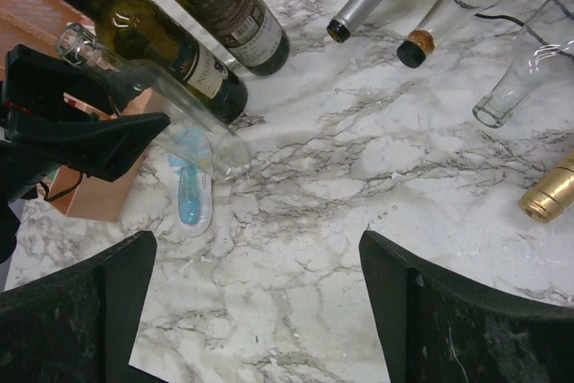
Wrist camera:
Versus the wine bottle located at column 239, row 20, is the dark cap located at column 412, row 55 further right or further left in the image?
Right
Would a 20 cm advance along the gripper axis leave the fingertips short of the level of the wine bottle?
Yes
